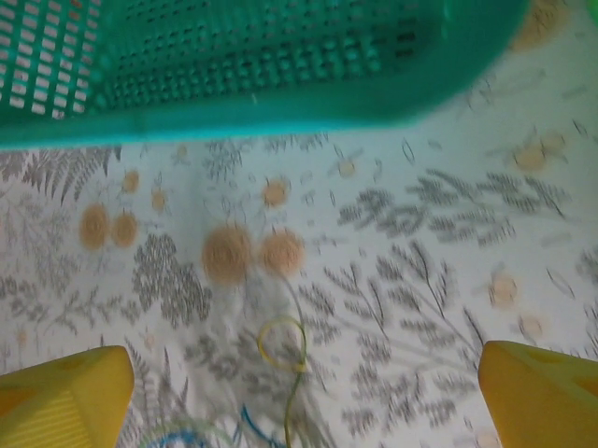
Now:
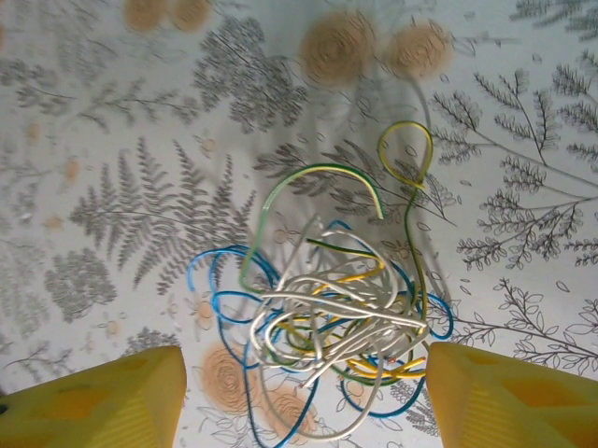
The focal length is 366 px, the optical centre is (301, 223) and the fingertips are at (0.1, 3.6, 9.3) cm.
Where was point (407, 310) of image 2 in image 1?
out of view
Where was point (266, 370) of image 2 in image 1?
out of view
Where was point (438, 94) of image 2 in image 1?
[302, 287]
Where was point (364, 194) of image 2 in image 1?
[266, 376]
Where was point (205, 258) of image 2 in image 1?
[159, 443]
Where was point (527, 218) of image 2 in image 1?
[386, 387]
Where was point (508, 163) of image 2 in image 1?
[362, 340]
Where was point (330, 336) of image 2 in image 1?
out of view
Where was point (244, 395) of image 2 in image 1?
out of view
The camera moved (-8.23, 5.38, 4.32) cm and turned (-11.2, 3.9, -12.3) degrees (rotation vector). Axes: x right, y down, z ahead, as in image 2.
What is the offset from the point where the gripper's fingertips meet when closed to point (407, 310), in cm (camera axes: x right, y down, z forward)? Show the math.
In image 1: out of view, so can't triangulate
Depth by eye ≈ 16.3 cm
Right of the camera = (x - centre x) · depth / focal length = (407 - 301) · 16.3 / 366 = 4.7 cm
Down from the camera = (y - centre y) · depth / focal length = (310 - 223) · 16.3 / 366 = 3.9 cm
Offset = (right, down, depth) - fingertips = (4.7, 3.9, 16.3) - (0.1, 3.6, 9.3) = (4.6, 0.3, 7.0) cm
Would the fingertips close on that exact spot? no
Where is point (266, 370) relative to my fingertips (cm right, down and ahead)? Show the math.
In image 1: out of view, so can't triangulate
Depth by eye ≈ 20.4 cm
Right of the camera = (x - centre x) · depth / focal length = (266 - 301) · 20.4 / 366 = -2.0 cm
Down from the camera = (y - centre y) · depth / focal length = (370 - 223) · 20.4 / 366 = 8.2 cm
Offset = (right, down, depth) - fingertips = (-2.0, 8.2, 20.4) - (0.1, 3.6, 9.3) = (-2.1, 4.6, 11.1) cm
Would the fingertips close on that exact spot? no
